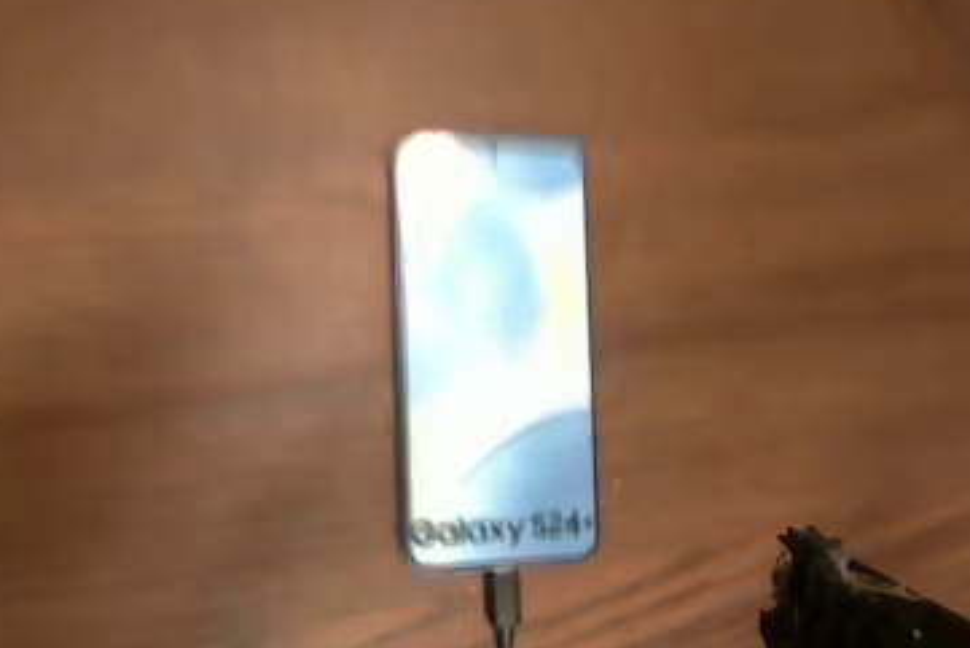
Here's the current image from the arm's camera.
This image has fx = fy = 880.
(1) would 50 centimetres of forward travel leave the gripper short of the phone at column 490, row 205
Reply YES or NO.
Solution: NO
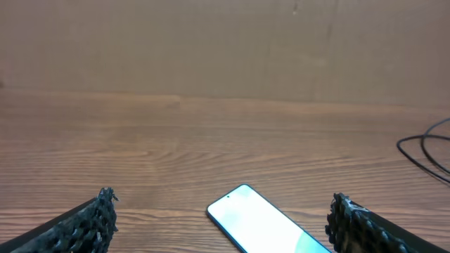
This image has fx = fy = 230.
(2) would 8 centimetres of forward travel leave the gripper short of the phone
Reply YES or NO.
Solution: YES
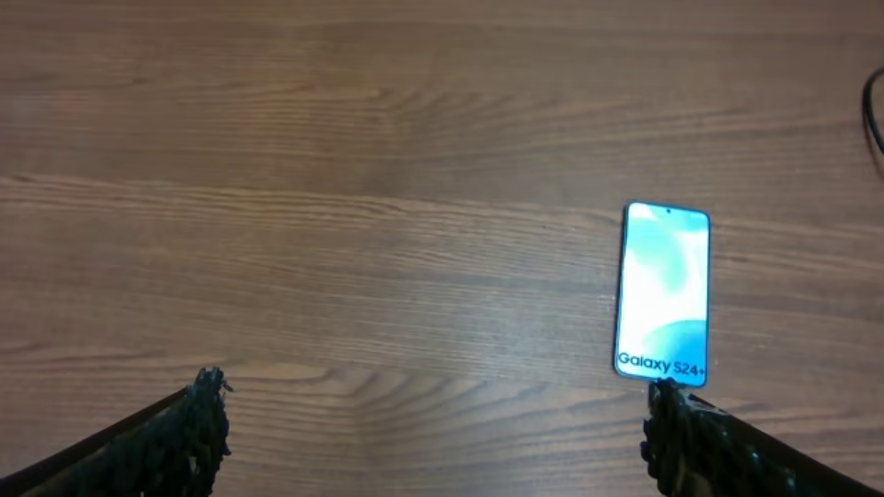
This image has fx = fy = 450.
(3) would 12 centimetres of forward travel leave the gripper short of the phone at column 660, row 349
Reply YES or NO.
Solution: YES
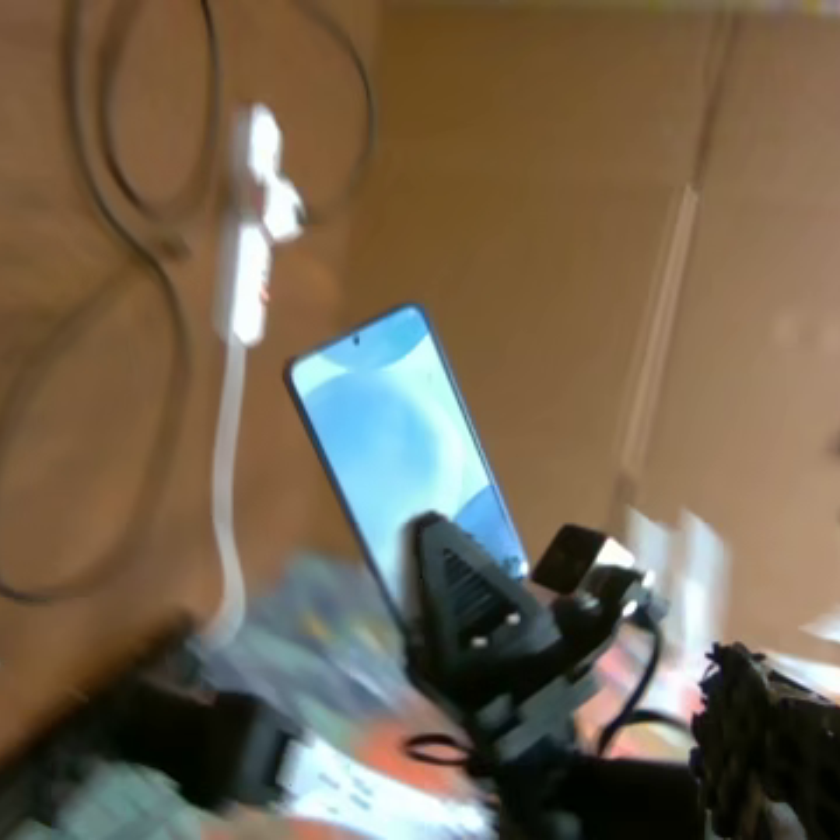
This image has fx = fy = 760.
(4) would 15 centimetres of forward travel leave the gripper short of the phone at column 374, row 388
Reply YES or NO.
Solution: YES
